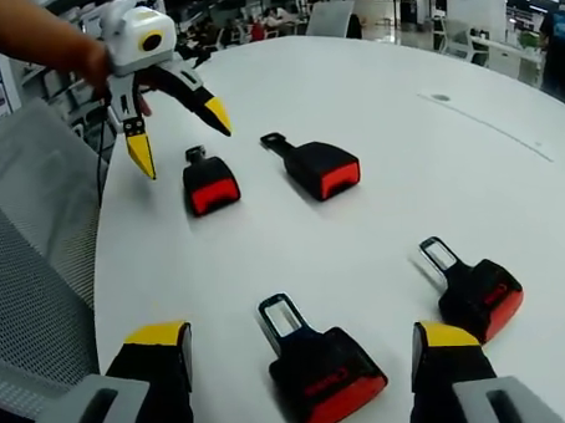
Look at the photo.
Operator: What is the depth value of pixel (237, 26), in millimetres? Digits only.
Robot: 4736
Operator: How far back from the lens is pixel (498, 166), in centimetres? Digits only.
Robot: 24.6
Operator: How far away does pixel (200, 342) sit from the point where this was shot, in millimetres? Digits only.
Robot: 155
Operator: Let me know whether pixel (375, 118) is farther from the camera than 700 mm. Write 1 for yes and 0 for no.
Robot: 0
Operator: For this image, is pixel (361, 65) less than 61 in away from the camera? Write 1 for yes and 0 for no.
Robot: 1
